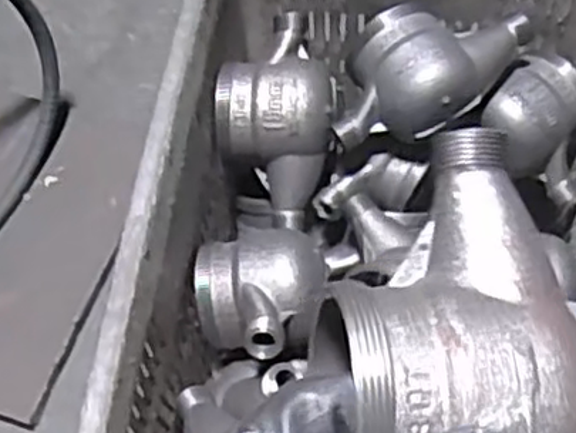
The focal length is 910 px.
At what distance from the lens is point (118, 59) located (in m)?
0.93

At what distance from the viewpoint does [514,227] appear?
29.0cm

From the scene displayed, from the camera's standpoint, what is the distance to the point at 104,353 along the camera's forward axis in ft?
1.63

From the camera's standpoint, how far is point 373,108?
655 mm

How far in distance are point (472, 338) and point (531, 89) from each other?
1.520 ft

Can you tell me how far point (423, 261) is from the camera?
0.30 meters

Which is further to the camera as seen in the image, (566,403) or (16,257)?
(16,257)

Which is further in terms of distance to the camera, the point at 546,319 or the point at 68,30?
the point at 68,30

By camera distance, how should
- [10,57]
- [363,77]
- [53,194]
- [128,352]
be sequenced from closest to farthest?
1. [128,352]
2. [363,77]
3. [53,194]
4. [10,57]

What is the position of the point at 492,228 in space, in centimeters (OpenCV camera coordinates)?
(6.5, 0.4, 29.1)

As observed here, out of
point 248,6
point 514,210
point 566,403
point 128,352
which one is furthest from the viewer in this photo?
point 248,6

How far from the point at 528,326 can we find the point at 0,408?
598mm

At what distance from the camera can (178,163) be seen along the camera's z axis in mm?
577

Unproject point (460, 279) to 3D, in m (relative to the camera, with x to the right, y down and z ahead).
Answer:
(0.054, 0.020, 0.285)

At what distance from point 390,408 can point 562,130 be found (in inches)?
19.35

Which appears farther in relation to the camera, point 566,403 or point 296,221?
point 296,221

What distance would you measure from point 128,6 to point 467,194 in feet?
2.39

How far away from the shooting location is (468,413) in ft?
0.83

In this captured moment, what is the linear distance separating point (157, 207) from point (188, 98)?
0.278 ft

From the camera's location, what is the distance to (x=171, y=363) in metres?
0.61

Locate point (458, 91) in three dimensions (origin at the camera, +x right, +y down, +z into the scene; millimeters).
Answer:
(120, -87, 640)

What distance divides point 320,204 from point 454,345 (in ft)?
1.44

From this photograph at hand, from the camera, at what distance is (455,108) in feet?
2.10
